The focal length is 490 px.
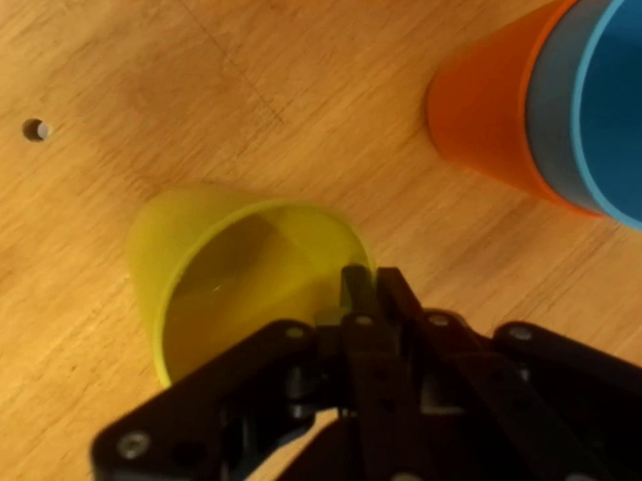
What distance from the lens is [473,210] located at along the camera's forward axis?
0.26 meters

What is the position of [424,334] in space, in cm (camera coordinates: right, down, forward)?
(2.6, 2.4, 12.6)

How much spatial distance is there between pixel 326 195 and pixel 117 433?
16.5 cm

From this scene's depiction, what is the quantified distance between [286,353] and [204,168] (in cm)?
12.6

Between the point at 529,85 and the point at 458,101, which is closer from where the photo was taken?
the point at 529,85

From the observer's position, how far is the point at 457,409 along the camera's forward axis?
102 millimetres

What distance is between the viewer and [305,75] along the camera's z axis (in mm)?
218

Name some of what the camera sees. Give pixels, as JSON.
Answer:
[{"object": "yellow cup", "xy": [165, 248]}]

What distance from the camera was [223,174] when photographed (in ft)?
0.72

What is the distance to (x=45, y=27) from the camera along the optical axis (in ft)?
0.61

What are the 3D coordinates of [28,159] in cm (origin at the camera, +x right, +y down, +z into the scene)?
(-12.1, -3.3, 19.5)

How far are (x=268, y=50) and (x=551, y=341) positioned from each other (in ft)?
0.52

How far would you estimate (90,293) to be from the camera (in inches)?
8.45

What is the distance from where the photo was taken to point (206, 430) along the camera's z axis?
0.09 meters

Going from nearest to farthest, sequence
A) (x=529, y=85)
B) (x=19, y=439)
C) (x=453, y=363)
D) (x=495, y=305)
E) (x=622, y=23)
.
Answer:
(x=453, y=363)
(x=529, y=85)
(x=622, y=23)
(x=19, y=439)
(x=495, y=305)

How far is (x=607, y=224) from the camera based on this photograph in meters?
0.28

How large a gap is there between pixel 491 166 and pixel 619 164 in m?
0.05
